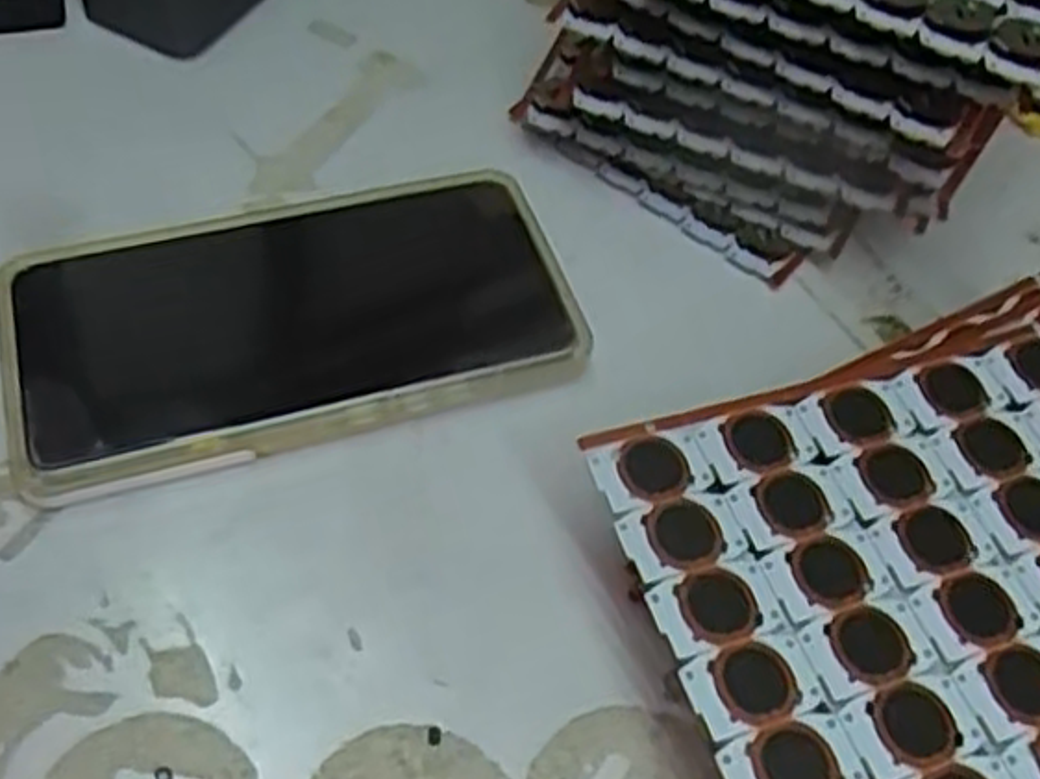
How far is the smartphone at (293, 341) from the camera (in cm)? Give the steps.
Edge pixels: (1, 386), (555, 253)
Real size parallel to the image plane ≈ 17.3 cm
Apparent size = √((555 − 1)² + (386 − 253)²) = 570 px
Focal length ≈ 1100 px
Distance from the camera = focal length × real size / apparent size = 1100 × 17.3 / 570 = 33.4 cm
